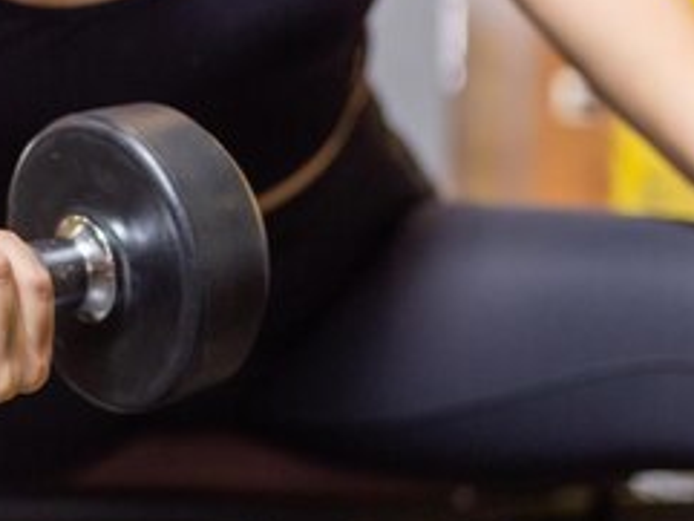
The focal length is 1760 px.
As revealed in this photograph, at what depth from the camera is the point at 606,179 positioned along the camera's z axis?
3275mm

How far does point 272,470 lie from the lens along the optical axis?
3.35ft

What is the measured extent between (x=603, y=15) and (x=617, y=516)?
384 millimetres

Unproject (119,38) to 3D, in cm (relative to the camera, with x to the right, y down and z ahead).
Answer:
(-10, -10, 76)

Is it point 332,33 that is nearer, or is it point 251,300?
point 251,300

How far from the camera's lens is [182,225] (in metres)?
0.58

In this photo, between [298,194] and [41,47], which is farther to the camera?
[298,194]

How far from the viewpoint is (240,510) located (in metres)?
1.06

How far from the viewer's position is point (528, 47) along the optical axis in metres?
3.18

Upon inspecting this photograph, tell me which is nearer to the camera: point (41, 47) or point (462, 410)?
point (41, 47)

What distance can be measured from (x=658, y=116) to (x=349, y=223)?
164 mm

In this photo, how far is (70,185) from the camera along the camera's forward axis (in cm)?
61

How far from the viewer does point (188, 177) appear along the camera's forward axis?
1.94ft

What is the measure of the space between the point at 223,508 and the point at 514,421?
22cm

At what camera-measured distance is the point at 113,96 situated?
769 millimetres

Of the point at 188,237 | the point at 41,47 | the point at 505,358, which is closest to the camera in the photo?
the point at 188,237

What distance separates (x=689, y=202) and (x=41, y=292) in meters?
2.20

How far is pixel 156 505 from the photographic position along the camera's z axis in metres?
1.02

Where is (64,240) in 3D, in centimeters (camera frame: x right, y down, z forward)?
(-10, -1, 60)

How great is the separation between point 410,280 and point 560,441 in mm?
111

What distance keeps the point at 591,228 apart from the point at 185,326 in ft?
1.29

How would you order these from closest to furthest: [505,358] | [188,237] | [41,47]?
1. [188,237]
2. [41,47]
3. [505,358]

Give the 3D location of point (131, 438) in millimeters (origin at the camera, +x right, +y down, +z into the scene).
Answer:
(-117, 97, 954)
